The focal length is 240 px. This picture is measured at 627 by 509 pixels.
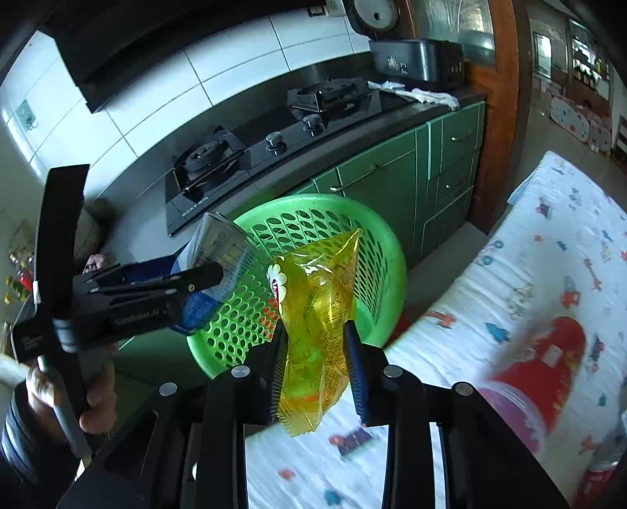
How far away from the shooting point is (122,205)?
0.675m

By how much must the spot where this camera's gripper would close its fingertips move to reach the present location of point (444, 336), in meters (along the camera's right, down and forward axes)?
(0.120, 0.028, 0.061)

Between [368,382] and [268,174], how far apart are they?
46.5cm

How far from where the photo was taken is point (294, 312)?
0.386 feet

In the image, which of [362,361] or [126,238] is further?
[126,238]

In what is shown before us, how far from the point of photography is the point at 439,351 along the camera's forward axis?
18.6 centimetres

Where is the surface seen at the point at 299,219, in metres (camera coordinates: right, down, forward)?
(-0.019, -0.071, 0.357)

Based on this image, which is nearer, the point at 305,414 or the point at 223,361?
the point at 305,414

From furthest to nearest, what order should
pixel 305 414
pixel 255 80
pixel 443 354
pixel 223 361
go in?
pixel 255 80 → pixel 223 361 → pixel 443 354 → pixel 305 414

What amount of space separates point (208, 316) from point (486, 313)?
0.854ft

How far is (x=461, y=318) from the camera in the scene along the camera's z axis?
194 mm

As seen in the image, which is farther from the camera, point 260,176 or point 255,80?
point 255,80

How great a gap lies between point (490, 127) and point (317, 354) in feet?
3.491

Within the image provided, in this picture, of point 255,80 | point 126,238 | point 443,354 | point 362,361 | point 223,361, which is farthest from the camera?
point 255,80

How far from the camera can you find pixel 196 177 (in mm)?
541

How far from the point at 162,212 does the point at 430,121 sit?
76.4cm

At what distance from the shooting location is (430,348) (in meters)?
0.190

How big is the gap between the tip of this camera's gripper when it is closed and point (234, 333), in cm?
24.5

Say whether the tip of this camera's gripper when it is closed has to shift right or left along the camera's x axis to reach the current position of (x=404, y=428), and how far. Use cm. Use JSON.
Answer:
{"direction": "right", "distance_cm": 2.3}

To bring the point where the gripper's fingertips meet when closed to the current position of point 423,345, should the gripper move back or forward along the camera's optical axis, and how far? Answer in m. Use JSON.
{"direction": "forward", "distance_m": 0.064}

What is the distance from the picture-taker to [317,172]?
468mm

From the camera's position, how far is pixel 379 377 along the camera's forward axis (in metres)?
0.075

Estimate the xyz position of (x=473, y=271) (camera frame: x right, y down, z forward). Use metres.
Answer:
(0.170, 0.005, 0.215)

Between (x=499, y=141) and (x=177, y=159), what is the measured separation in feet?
3.833

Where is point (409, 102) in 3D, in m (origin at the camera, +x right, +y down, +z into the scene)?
(0.276, -0.466, 0.530)

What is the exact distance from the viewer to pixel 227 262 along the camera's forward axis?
0.190 metres

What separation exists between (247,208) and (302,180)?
0.125 m
